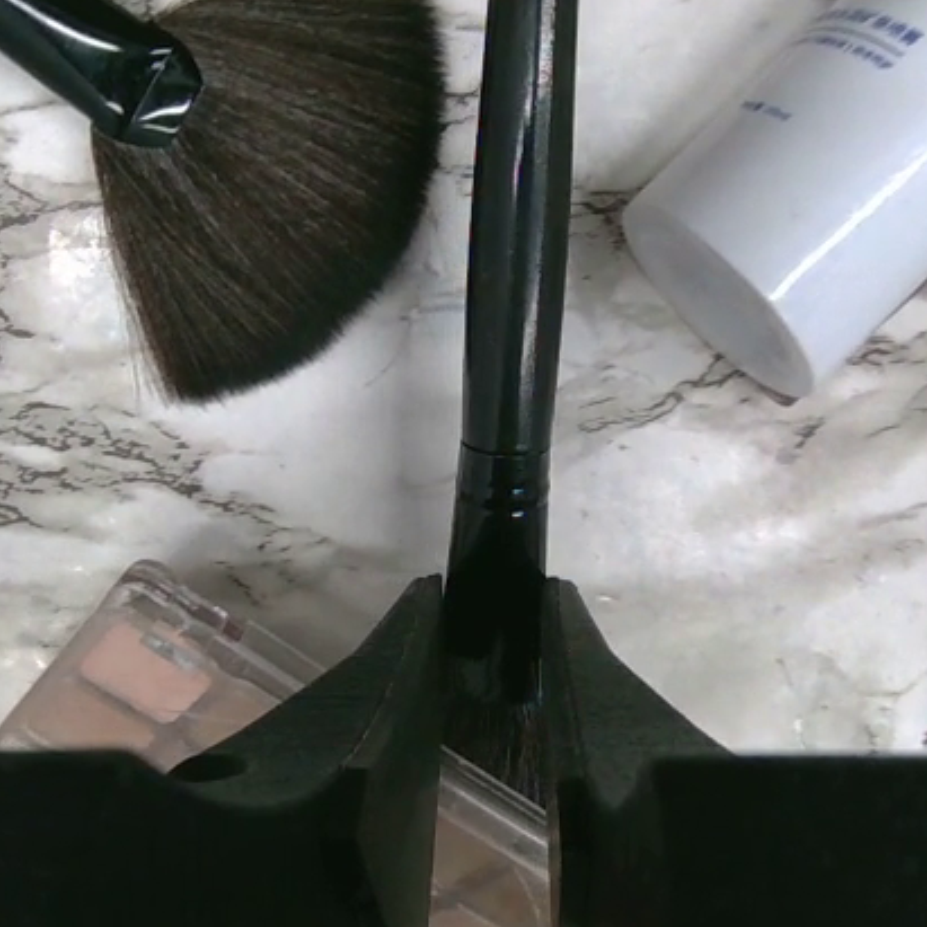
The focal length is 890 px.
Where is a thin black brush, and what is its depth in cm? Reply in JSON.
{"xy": [531, 46], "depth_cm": 11.5}
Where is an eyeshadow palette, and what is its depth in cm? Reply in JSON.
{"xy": [159, 677], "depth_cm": 16.0}
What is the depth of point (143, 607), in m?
0.158
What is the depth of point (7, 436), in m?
0.151
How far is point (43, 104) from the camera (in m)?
0.140
